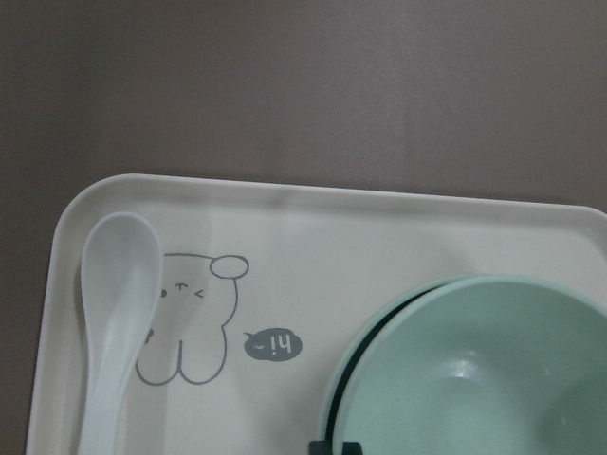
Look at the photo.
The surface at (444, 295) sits 18 centimeters from the camera.
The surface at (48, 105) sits 22 centimeters from the camera.
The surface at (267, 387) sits 21 centimeters from the camera.
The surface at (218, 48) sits 24 centimeters from the camera.
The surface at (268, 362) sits 22 centimeters from the camera.
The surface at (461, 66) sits 27 centimeters from the camera.
